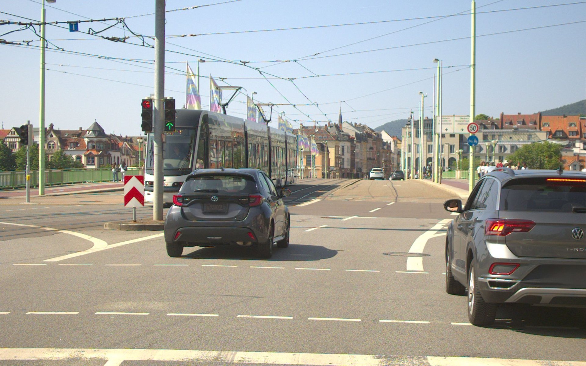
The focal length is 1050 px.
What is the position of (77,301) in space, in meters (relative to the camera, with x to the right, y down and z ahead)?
(-2.39, 1.36, 11.71)

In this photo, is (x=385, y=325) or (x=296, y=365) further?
(x=385, y=325)

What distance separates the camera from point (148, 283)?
1329 centimetres

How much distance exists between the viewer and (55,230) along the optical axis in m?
24.7

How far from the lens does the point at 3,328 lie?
963cm

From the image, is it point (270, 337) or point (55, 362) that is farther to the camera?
point (270, 337)

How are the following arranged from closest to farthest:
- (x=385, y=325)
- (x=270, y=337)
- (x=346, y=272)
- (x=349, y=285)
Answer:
(x=270, y=337) → (x=385, y=325) → (x=349, y=285) → (x=346, y=272)

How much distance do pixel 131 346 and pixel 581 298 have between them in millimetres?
3971

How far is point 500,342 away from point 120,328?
137 inches

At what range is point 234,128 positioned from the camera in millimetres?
42515

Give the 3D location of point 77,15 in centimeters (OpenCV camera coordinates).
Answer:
(-604, -462, 2963)

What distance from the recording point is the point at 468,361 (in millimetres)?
8407

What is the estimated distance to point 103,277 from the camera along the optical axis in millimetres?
14089

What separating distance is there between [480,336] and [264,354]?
2.25 metres

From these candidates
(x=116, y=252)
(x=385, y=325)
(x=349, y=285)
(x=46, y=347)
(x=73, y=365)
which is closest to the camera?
(x=73, y=365)

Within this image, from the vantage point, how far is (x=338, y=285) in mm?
13667

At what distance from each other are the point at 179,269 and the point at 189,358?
22.6ft

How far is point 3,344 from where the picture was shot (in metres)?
8.84

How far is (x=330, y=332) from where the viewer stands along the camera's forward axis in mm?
9714

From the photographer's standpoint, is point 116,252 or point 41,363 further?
point 116,252

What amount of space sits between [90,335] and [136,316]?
1.22m

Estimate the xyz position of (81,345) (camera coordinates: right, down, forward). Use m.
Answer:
(-1.77, 1.39, 8.81)

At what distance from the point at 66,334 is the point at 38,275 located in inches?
198
